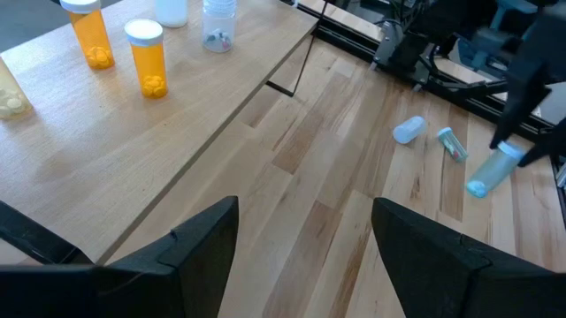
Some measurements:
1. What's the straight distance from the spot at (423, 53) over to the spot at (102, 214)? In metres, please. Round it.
0.65 m
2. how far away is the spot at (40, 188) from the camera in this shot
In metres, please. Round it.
0.19 m
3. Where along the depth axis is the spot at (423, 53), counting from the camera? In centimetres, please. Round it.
61 cm
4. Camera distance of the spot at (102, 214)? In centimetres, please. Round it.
19 cm
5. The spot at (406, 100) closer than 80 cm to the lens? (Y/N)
Y
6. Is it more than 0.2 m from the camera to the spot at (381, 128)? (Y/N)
Y
